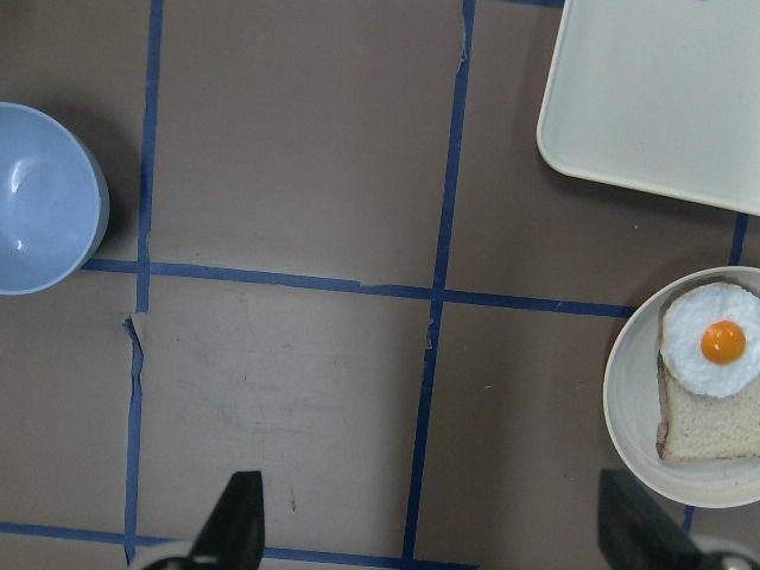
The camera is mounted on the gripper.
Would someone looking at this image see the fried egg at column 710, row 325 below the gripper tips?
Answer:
no
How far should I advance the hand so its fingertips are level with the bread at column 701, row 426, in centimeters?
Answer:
28.1 cm
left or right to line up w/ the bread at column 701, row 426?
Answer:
right
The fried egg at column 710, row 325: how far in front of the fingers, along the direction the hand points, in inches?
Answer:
10.6 in
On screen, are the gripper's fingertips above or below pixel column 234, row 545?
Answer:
above
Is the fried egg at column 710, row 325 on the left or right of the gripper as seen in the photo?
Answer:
right
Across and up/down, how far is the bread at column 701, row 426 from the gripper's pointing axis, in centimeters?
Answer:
right: 24.8 cm; down: 8.7 cm
